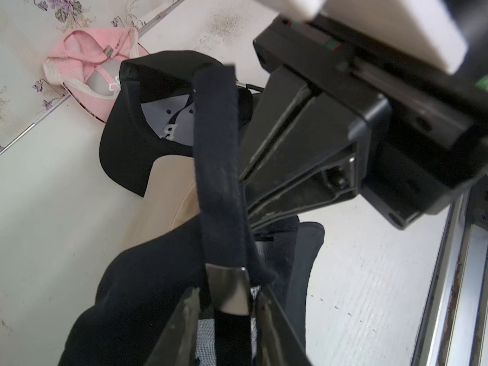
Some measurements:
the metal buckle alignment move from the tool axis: Left: 0 millimetres; up: 12 millimetres
